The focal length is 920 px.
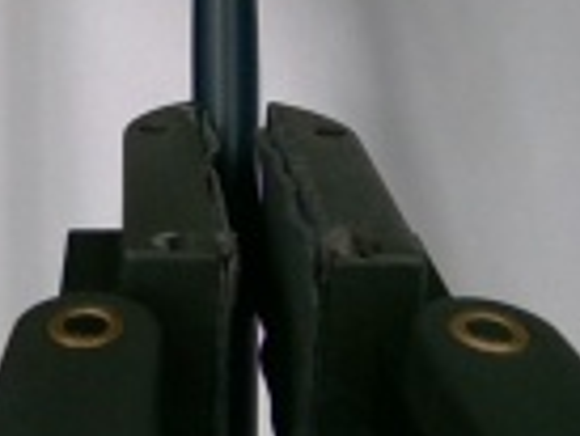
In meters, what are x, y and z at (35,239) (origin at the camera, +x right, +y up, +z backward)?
(-0.058, -0.005, -0.206)

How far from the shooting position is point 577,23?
235 millimetres

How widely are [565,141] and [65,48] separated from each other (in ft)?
0.397

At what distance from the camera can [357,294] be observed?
0.241 feet

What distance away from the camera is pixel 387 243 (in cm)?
7.5

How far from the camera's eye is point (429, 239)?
21.2 centimetres

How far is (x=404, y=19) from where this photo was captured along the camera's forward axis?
233 mm

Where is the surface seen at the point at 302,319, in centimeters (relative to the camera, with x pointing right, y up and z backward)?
(0.1, -0.8, -7.7)

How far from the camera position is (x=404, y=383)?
0.071 m

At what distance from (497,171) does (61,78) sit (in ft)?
0.346

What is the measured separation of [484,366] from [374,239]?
0.54 inches

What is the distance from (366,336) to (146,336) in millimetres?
18

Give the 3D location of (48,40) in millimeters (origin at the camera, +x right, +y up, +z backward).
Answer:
(-62, 45, -226)

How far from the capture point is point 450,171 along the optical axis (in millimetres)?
218

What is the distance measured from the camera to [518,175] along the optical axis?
21.8 centimetres

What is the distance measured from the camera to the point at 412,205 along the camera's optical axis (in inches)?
8.44
